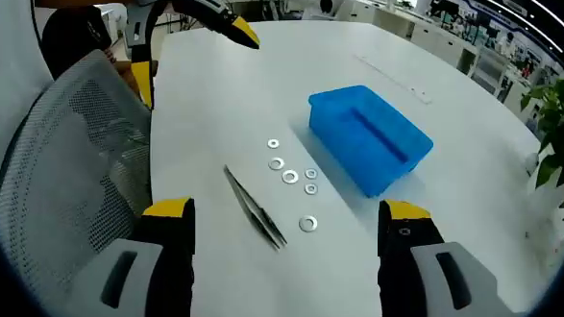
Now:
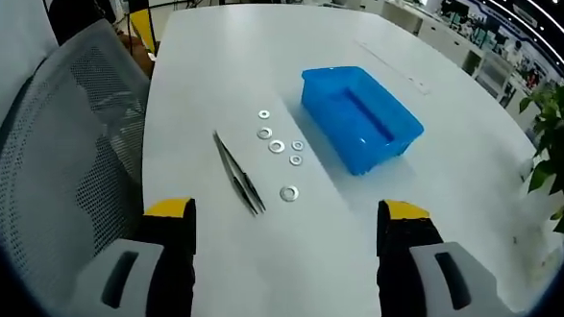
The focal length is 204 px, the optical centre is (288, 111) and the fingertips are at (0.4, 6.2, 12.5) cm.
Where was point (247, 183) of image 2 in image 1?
[265, 218]
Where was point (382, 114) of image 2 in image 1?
[391, 132]
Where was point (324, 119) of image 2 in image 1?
[334, 143]
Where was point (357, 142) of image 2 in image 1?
[370, 164]
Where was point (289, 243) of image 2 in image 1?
[312, 274]
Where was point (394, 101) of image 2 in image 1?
[402, 118]
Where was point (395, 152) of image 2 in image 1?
[407, 169]
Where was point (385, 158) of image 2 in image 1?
[398, 176]
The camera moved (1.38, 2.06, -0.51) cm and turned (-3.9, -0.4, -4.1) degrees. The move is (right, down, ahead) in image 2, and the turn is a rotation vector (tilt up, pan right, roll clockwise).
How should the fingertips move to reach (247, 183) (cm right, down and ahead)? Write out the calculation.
Same point in image 1: (265, 218)
Lens distortion: too large to triangulate
Depth ≈ 21.0 cm
Right of the camera ≈ -4.5 cm
Down from the camera ≈ 8.0 cm
From the fingertips = (right, down, depth) - fingertips = (-4.5, 8.0, 21.0) - (0.4, 6.2, 12.5) = (-4.9, 1.8, 8.5) cm
If I closed now, would that point be between the fingertips? no
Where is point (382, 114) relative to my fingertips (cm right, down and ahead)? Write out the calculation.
Same point in image 1: (391, 132)
Lens distortion: too large to triangulate
Depth ≈ 30.7 cm
Right of the camera ≈ 15.3 cm
Down from the camera ≈ 0.6 cm
From the fingertips = (right, down, depth) - fingertips = (15.3, 0.6, 30.7) - (0.4, 6.2, 12.5) = (14.9, -5.6, 18.2) cm
If I closed now, would that point be between the fingertips? no
